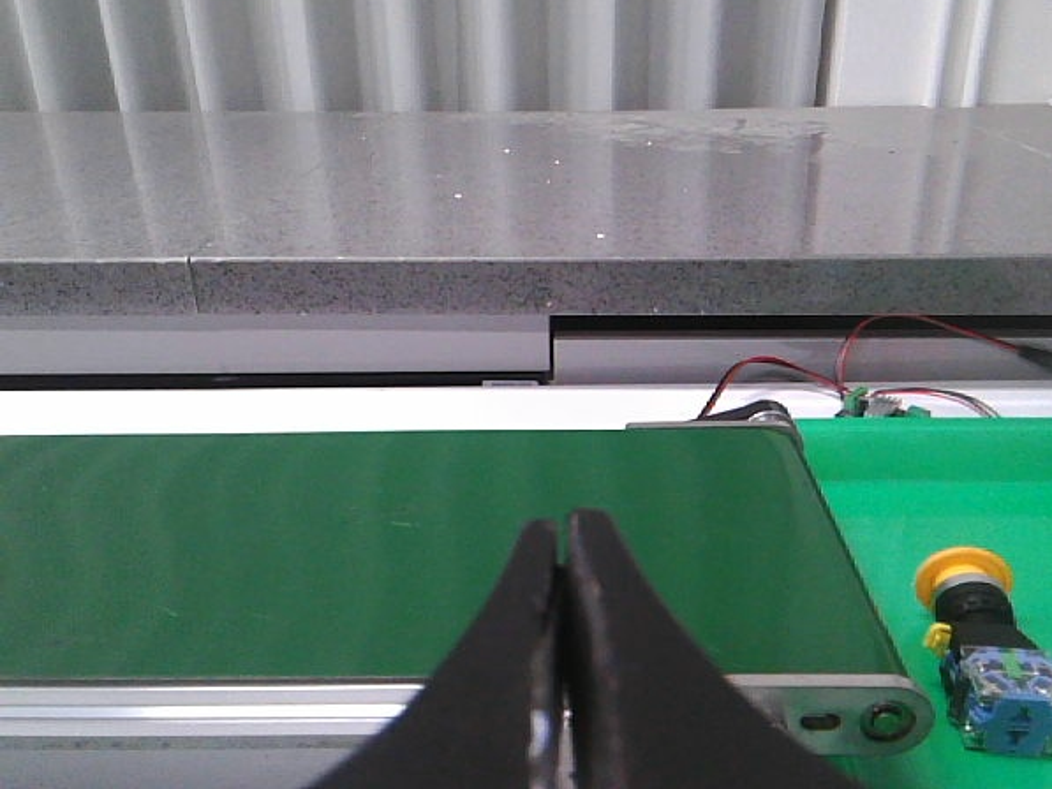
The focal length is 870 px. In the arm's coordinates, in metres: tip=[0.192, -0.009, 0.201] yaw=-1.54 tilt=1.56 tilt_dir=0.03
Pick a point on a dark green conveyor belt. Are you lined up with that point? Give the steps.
Dark green conveyor belt: pixel (388, 552)
Spot straight below the gripper: below the picture
Error right in the picture ≈ -0.070 m
Error up in the picture ≈ 0.171 m
Picture right, in the arm's axes = (cos(yaw), sin(yaw)) = (cos(-1.54), sin(-1.54)) = (0.031, -1.000)
Picture up, in the arm's axes = (-sin(yaw), cos(yaw)) = (1.000, 0.031)
Move = error right × picture right + error up × picture up = -0.070 × (0.031, -1.000) + 0.171 × (1.000, 0.031) = (0.169, 0.075) m
New position = tip + move = (0.192, -0.009) + (0.169, 0.075) = (0.361, 0.066) m
Length of the move = √(0.169² + 0.075²) = 0.185 m
Lined up (within 0.02 m)? 0.185 ≥ 0.02, so no
